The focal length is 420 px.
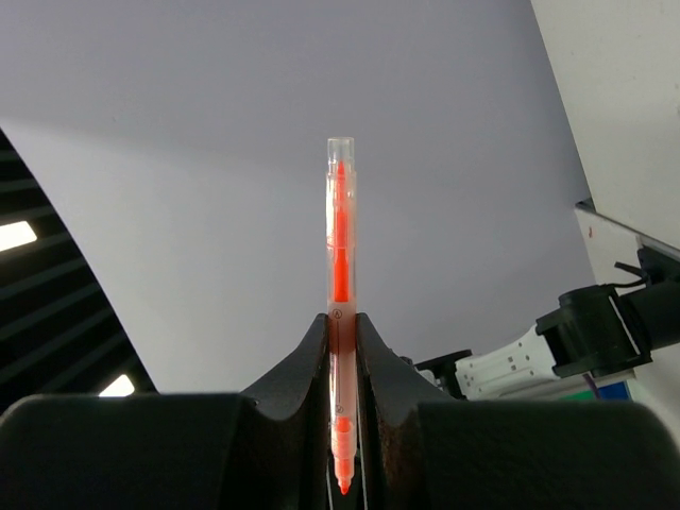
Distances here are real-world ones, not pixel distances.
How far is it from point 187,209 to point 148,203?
7.8 cm

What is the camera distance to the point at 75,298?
1.394m

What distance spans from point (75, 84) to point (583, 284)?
0.956 metres

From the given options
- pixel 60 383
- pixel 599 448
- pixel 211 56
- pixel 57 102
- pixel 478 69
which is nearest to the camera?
pixel 599 448

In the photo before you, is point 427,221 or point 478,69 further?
point 427,221

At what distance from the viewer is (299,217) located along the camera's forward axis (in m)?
0.746

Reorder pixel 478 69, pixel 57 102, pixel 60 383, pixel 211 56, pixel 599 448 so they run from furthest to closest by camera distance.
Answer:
pixel 60 383 → pixel 57 102 → pixel 211 56 → pixel 478 69 → pixel 599 448

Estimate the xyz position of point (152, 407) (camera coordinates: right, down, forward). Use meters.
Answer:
(-0.016, 0.012, 0.034)

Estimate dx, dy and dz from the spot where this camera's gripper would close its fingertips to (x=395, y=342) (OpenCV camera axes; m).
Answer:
(0.091, 0.136, 0.646)

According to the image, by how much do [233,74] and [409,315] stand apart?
517 mm

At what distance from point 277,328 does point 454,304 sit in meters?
0.340

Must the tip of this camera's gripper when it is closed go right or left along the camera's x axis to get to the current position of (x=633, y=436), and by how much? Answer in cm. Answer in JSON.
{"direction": "right", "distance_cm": 2.3}

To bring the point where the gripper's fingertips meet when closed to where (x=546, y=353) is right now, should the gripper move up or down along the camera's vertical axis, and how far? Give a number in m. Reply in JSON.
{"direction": "down", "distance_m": 0.081}

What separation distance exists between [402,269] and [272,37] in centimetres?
44.0

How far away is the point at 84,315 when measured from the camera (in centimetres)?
142.7

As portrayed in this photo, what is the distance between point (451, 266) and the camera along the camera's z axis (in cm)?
73.7

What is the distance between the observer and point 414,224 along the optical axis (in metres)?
0.724

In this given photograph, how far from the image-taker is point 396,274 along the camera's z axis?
755 millimetres

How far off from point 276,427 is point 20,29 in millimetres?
964

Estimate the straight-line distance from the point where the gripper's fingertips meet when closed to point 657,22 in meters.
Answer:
0.379

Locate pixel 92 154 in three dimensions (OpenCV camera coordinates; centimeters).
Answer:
(-47.2, -19.8, 76.5)

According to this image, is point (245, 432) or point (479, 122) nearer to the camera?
point (245, 432)

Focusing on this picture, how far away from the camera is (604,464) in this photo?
0.100 ft

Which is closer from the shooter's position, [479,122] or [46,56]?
[479,122]

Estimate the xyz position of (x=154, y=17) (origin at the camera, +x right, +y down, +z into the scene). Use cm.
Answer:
(-31.9, -40.1, 67.8)

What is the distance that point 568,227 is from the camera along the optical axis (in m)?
0.692

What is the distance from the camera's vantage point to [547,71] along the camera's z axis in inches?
24.63
